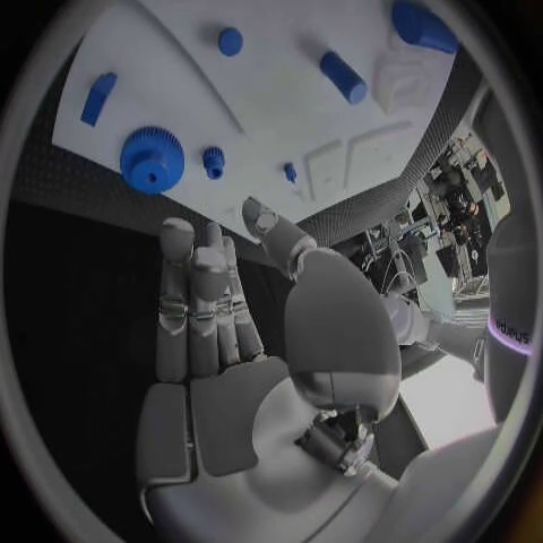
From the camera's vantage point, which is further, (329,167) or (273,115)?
(329,167)

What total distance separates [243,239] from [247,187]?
160 mm

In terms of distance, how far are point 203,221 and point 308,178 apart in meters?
0.176

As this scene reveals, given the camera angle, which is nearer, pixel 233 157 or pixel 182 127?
pixel 182 127

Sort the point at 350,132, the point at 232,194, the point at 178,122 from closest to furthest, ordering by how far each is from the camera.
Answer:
the point at 178,122
the point at 350,132
the point at 232,194

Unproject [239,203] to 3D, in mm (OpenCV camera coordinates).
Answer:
(-42, -83, 221)

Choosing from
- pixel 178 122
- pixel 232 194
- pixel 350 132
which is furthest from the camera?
pixel 232 194

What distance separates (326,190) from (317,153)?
9.1 cm

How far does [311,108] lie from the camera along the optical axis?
4.30 inches

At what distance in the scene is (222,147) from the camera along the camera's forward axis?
13.1cm

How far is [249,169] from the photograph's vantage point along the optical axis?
0.169 meters

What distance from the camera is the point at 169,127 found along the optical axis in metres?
0.090

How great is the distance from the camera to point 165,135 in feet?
0.292

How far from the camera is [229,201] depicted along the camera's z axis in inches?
8.32

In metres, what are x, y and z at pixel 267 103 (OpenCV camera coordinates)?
(0.001, -0.115, 0.101)

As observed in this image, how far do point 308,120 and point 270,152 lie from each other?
0.166ft

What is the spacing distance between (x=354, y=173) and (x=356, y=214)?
23.1cm

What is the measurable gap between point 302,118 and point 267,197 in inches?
4.70

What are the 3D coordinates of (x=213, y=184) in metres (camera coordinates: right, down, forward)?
(-0.067, -0.086, 0.172)

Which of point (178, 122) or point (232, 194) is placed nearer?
point (178, 122)

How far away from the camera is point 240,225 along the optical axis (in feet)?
0.924

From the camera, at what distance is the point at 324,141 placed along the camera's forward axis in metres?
0.153

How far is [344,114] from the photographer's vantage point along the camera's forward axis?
0.389 feet
